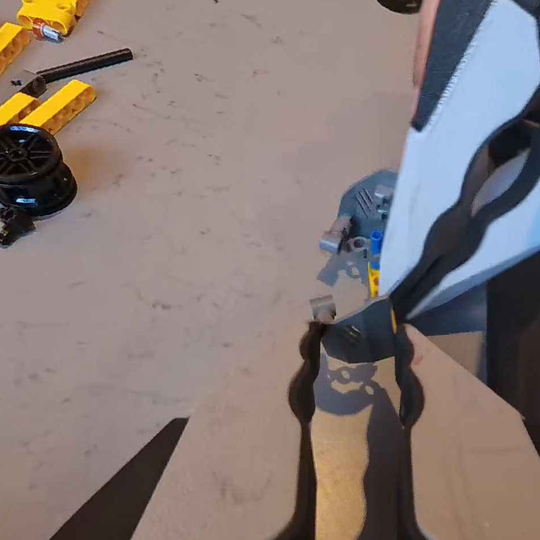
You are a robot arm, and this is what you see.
Q1. Is the surface at (442, 198) more in the foreground than the surface at (454, 439)?
A1. no

Q2. What depth does the camera see the surface at (300, 432) at?
A2. 87 mm

Q3. closer one? the surface at (47, 473) / the surface at (205, 535)
A3. the surface at (205, 535)

Q4. Need depth of the surface at (361, 433) from the camera.
A4. 161 mm

Q5. The surface at (414, 195): less than 300 mm from camera?
A5. yes

Q6. Length of the straight line joining the surface at (454, 439) and the surface at (414, 195)?
A6. 101 mm

